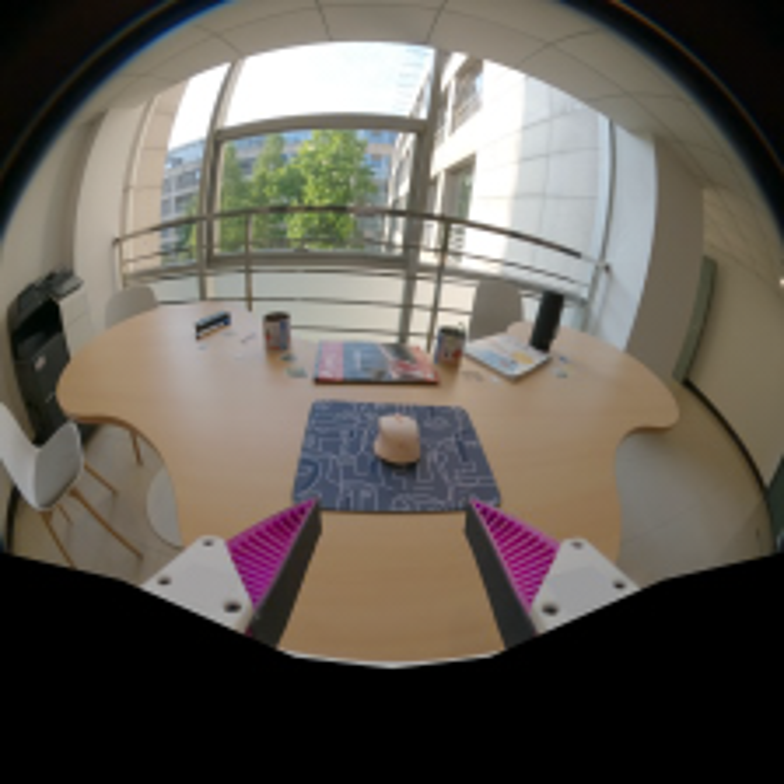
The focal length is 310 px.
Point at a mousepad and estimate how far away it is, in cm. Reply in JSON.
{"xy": [337, 467], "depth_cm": 44.5}
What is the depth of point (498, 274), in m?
2.117
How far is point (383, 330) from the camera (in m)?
2.196
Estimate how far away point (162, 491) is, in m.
1.081
